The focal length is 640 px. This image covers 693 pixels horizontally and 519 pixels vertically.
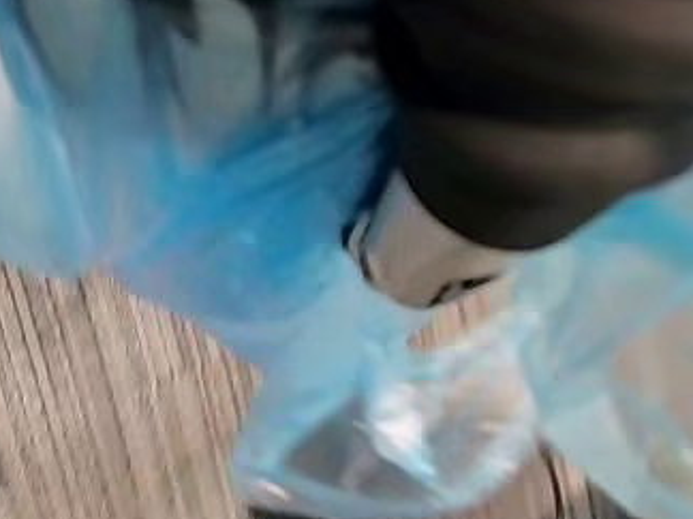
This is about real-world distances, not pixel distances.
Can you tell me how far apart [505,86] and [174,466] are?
2.091 ft

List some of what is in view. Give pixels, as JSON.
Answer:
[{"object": "bag", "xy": [242, 212]}]

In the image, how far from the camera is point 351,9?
3.98 inches

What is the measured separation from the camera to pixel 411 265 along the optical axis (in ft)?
0.295

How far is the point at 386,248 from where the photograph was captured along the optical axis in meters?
0.091

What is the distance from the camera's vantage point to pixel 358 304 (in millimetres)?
143

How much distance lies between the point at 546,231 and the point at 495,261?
0.39 inches

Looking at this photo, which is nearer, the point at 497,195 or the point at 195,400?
the point at 497,195

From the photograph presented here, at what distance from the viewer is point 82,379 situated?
576 mm

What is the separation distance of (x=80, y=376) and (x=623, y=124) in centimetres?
59.1

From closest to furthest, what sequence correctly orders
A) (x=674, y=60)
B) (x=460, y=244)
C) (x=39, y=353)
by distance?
(x=674, y=60)
(x=460, y=244)
(x=39, y=353)

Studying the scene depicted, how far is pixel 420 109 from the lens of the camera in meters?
0.067

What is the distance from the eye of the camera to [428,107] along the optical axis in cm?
6.6

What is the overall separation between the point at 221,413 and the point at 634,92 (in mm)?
645

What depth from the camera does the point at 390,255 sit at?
9.1 cm

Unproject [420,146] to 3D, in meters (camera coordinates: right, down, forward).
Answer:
(0.008, -0.013, 0.071)

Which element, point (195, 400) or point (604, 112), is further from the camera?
point (195, 400)

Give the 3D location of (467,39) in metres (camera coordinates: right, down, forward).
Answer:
(0.011, -0.020, 0.057)
